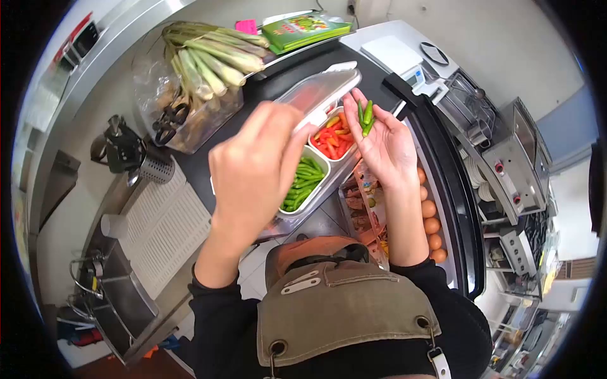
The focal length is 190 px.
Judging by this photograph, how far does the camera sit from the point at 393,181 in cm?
24.3

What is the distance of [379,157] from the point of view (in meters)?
0.248

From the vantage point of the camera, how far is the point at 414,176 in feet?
0.774

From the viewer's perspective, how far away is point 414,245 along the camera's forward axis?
0.933 ft

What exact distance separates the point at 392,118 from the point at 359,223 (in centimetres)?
78.8

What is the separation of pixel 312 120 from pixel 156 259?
76.8 centimetres

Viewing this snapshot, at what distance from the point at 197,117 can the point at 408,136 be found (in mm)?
339

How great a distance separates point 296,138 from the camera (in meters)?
0.166

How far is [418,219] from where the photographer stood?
269mm

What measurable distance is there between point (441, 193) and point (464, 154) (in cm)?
92.7

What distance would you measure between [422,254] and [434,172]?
0.197 m

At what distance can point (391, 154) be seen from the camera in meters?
0.240

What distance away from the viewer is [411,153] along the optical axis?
0.229 m

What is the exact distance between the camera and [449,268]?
0.360 meters

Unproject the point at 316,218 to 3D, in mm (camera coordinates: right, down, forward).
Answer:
(67, 231, 1460)

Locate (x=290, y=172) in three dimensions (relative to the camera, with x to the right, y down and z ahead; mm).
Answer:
(-15, -13, 169)

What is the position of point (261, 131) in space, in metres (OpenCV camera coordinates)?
(-0.033, -0.040, 0.132)
